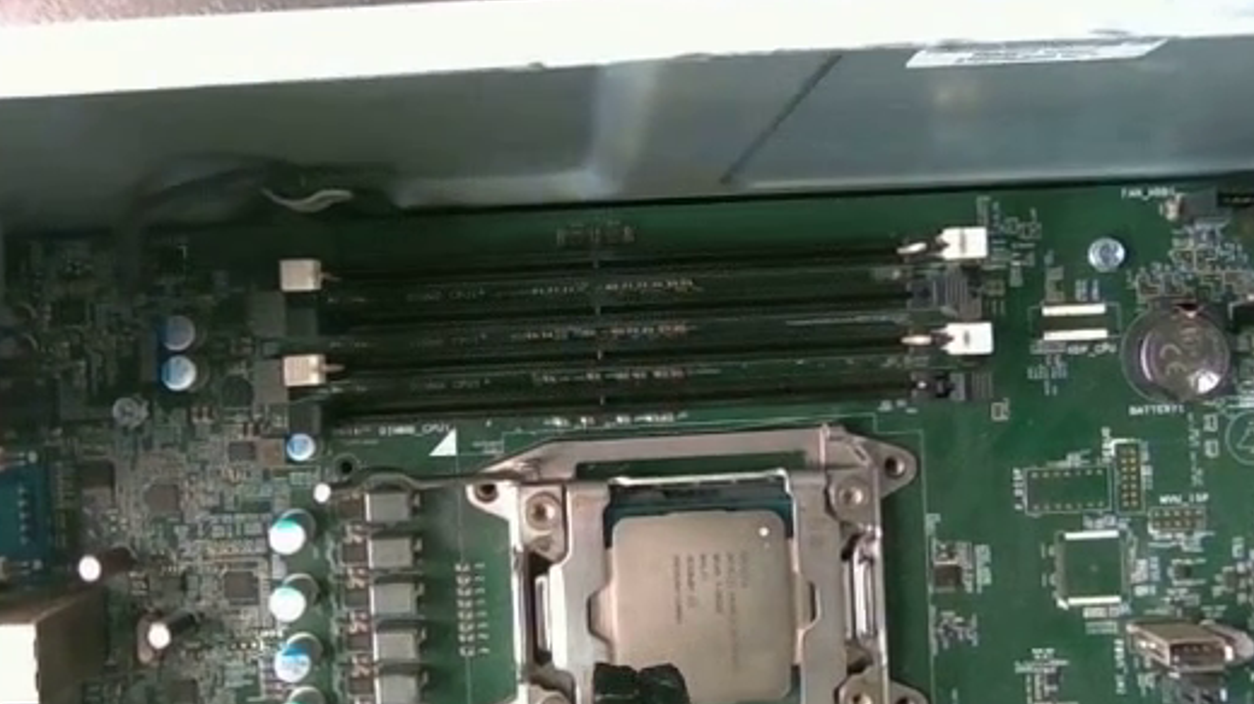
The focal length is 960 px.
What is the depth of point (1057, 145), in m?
0.177
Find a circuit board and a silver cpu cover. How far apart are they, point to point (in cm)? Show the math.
Circuit board: pixel (1098, 495), depth ≈ 22.0 cm
Silver cpu cover: pixel (760, 603), depth ≈ 21.1 cm
Difference in the image plane ≈ 8.4 cm
Depth difference = 22.0 − 21.1 = 0.9 cm
Straight-line distance = √(difference in the image plane² + depth difference²) = √(8.4² + 0.9²) = 8.4 cm
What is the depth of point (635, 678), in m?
0.150
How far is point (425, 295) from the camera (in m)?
0.218
